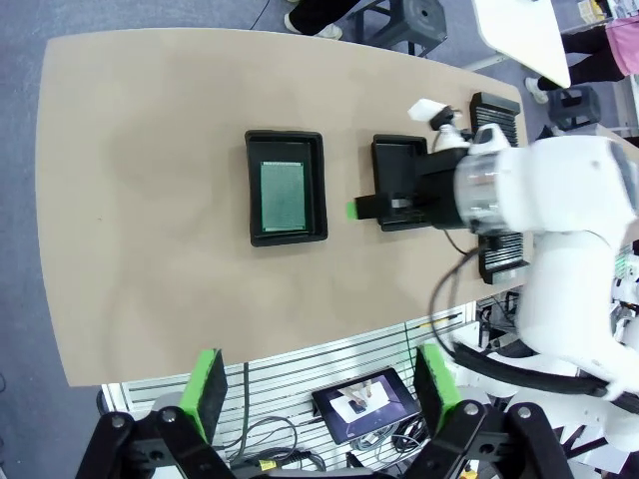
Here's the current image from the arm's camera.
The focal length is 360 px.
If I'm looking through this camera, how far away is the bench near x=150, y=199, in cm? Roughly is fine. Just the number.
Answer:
52
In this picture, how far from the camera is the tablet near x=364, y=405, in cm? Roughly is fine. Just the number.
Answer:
82
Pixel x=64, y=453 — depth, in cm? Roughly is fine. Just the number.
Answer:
115
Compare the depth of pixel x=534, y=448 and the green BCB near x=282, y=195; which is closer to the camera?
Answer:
pixel x=534, y=448
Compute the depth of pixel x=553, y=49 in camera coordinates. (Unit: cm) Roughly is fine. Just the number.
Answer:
104
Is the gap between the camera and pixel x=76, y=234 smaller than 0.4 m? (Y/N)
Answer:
N.
